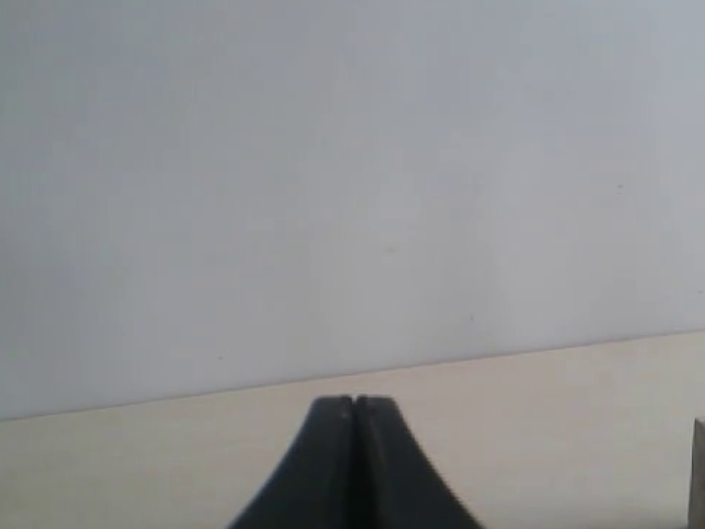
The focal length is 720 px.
measured depth of the point at <184, 370>	715 mm.
sensor-to-point at <545, 387> distance	676 mm.
range to the point at <262, 132>	656 mm.
farther object (the point at <333, 481> | the point at <321, 386>)	The point at <321, 386>.
